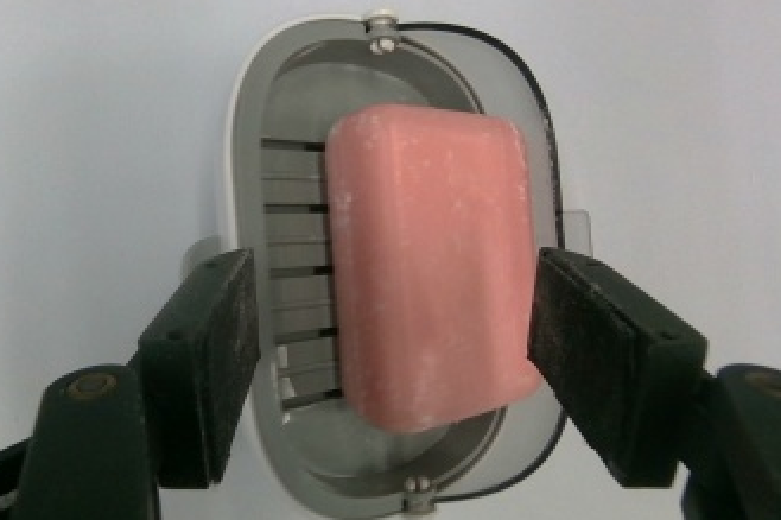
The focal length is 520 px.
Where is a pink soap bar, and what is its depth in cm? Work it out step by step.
Location: (428, 169)
Edge pixels: (423, 107), (446, 422)
Size in the image = sqrt((446 - 423)**2 + (422 - 107)**2) = 316 px
True size ~ 7.1 cm
Distance = focal length * true size / size in the image = 520 * 7.1 / 316 = 11.7 cm
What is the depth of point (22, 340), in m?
0.168
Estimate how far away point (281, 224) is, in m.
0.121
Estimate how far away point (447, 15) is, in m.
0.189
